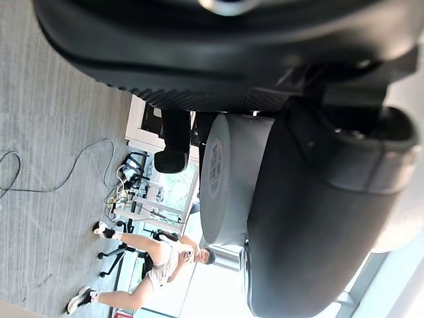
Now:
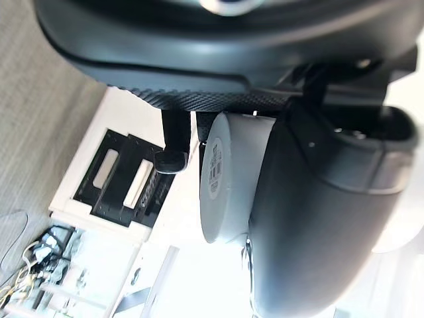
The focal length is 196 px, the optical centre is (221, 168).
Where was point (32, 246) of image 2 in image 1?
[120, 167]
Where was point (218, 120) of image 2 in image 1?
on the gripper
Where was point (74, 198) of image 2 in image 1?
[142, 128]
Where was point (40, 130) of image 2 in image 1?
hidden
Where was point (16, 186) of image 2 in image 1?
[99, 118]
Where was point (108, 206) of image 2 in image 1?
hidden
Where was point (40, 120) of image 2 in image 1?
hidden
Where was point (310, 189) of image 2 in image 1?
on the gripper
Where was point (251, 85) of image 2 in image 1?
on the gripper
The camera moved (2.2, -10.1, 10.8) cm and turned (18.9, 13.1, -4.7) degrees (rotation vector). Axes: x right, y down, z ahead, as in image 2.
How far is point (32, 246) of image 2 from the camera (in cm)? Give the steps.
In image 1: (120, 167)
Lens distortion: too large to triangulate
Depth: about 135.2 cm
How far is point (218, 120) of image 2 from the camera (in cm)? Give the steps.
In image 1: it moves with the camera, so can't triangulate
Depth: about 9.6 cm
